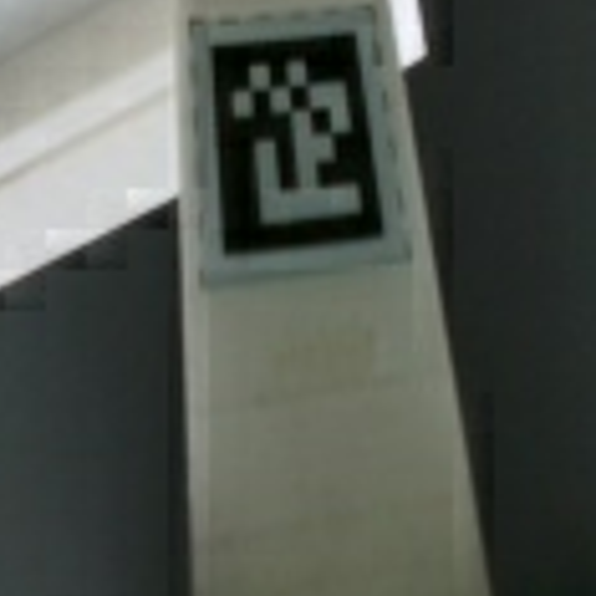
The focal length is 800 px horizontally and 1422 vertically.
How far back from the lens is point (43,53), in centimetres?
24.9 cm.

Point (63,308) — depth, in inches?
12.0 in.

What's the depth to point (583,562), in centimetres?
39.3 cm.

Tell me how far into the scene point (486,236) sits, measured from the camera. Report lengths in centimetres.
30.2 cm.

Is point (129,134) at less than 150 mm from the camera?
No.

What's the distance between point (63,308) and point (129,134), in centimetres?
8.5 cm.

